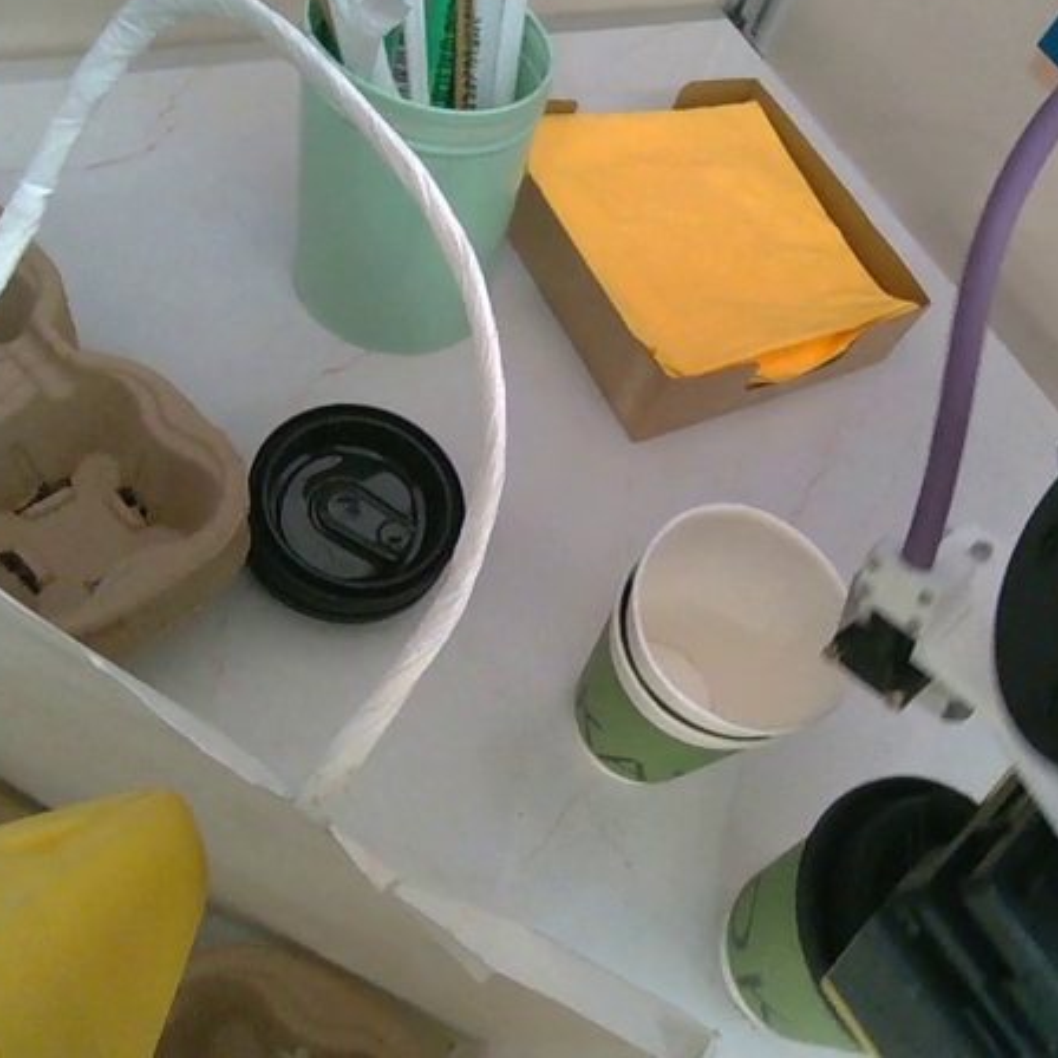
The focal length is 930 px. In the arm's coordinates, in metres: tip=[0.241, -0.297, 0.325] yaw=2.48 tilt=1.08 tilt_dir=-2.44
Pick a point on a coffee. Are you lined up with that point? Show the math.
Coffee: pixel (771, 950)
Going straight down, the gripper lands at: (384, 1025)
Offset right in the image ~ 0.128 m
Offset up in the image ~ 0.025 m
Image right, in the arm's axes = (cos(yaw), sin(yaw)) = (cos(2.48), sin(2.48)) = (-0.789, 0.614)
Image up, in the arm's axes = (-sin(yaw), cos(yaw)) = (-0.614, -0.789)
Move = offset right * image right + offset up * image up = 0.128 * (-0.789, 0.614) + 0.025 * (-0.614, -0.789) = (-0.116, 0.059) m
New position = tip + move = (0.241, -0.297) + (-0.116, 0.059) = (0.125, -0.238) m
Length of the move = sqrt((-0.116)**2 + 0.059**2) = 0.130 m
Lined up (within 0.02 m)? 0.130 >= 0.02, so no
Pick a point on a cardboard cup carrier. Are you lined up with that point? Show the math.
Cardboard cup carrier: pixel (31, 447)
Going straight down, the gripper lands at: (384, 1025)
Offset right in the image ~ -0.157 m
Offset up in the image ~ 0.182 m
Image right, in the arm's axes = (cos(yaw), sin(yaw)) = (cos(2.48), sin(2.48)) = (-0.789, 0.614)
Image up, in the arm's axes = (-sin(yaw), cos(yaw)) = (-0.614, -0.789)
Move = offset right * image right + offset up * image up = -0.157 * (-0.789, 0.614) + 0.182 * (-0.614, -0.789) = (0.012, -0.240) m
New position = tip + move = (0.241, -0.297) + (0.012, -0.240) = (0.253, -0.537) m
Length of the move = sqrt(0.012**2 + (-0.240)**2) = 0.240 m
Lined up (within 0.02 m)? 0.240 >= 0.02, so no
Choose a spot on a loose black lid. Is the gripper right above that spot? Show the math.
Loose black lid: pixel (355, 511)
Going straight down, the gripper lands at: (384, 1025)
Offset right in the image ~ -0.039 m
Offset up in the image ~ 0.195 m
Image right, in the arm's axes = (cos(yaw), sin(yaw)) = (cos(2.48), sin(2.48)) = (-0.789, 0.614)
Image up, in the arm's axes = (-sin(yaw), cos(yaw)) = (-0.614, -0.789)
Move = offset right * image right + offset up * image up = -0.039 * (-0.789, 0.614) + 0.195 * (-0.614, -0.789) = (-0.089, -0.178) m
New position = tip + move = (0.241, -0.297) + (-0.089, -0.178) = (0.152, -0.475) m
Length of the move = sqrt((-0.089)**2 + (-0.178)**2) = 0.199 m
Lined up (within 0.02 m)? 0.199 >= 0.02, so no
